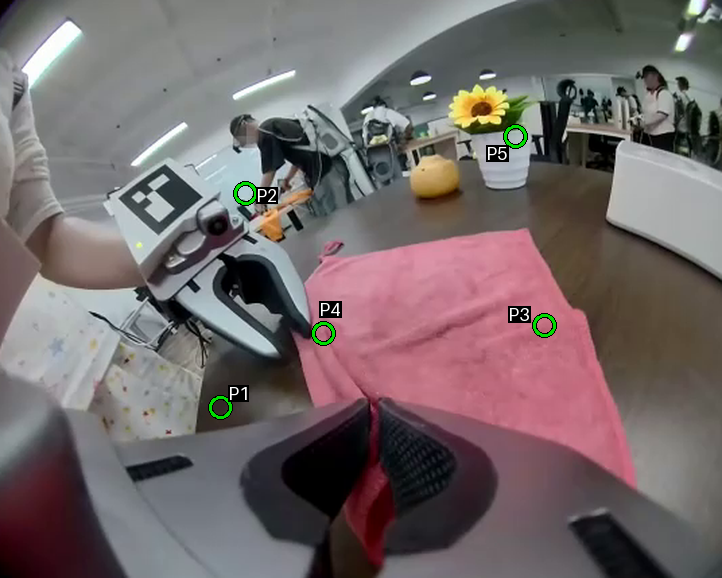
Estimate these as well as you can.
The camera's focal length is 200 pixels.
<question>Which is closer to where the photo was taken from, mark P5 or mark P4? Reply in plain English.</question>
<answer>mark P4</answer>
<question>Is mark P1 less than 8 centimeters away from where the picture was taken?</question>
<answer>no</answer>
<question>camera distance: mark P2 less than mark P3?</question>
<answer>no</answer>
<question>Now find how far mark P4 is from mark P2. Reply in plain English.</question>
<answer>I get 514.3 centimeters.</answer>
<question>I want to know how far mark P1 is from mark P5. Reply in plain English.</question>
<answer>roughly 51.7 centimeters</answer>
